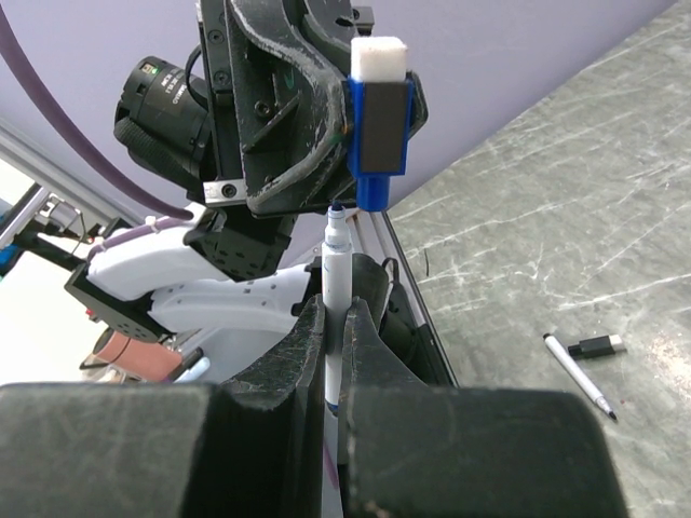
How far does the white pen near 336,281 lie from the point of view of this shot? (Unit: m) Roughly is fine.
Close to 0.13 meters.
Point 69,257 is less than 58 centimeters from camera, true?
No
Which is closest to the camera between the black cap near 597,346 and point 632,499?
That's point 632,499.
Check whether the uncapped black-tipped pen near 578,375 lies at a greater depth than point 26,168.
No
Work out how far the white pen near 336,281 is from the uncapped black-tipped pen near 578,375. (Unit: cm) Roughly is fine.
That's roughly 30 centimeters.
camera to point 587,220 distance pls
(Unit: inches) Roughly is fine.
That's 17 inches.
